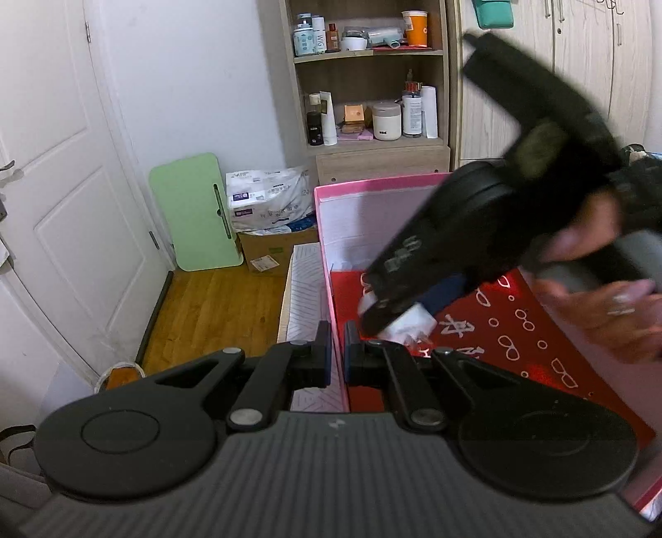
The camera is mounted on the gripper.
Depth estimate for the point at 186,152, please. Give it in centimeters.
121.5cm

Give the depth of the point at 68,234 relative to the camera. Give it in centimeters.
76.7cm

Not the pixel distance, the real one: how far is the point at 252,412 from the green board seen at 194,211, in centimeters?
140.6cm

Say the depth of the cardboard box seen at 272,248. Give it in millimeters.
1291mm

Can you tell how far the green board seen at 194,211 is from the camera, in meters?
1.305m

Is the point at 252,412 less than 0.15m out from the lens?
yes

